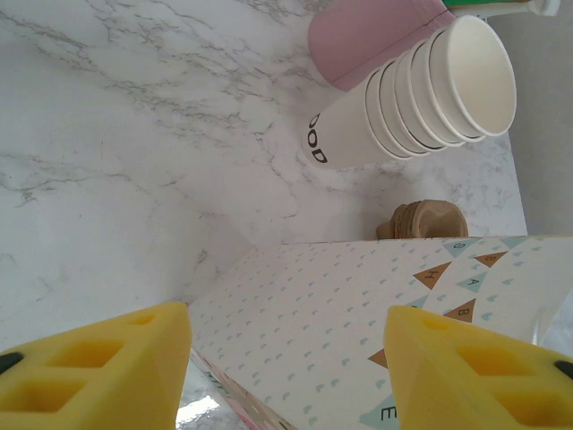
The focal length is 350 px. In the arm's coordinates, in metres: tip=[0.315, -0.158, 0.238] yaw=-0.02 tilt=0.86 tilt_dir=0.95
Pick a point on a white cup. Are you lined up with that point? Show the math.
White cup: pixel (472, 76)
Spot straight below the gripper: (136, 287)
Error right in the picture ≈ 0.175 m
Error up in the picture ≈ 0.151 m
Picture right, in the arm's axes = (cos(yaw), sin(yaw)) = (cos(-0.02), sin(-0.02)) = (1.000, -0.020)
Picture up, in the arm's axes = (-sin(yaw), cos(yaw)) = (0.020, 1.000)
Move = error right × picture right + error up × picture up = 0.175 × (1.000, -0.020) + 0.151 × (0.020, 1.000) = (0.178, 0.147) m
New position = tip + move = (0.315, -0.158) + (0.178, 0.147) = (0.493, -0.011) m
Length of the move = √(0.178² + 0.147²) = 0.231 m
Lined up (within 0.02 m)? 0.231 ≥ 0.02, so no
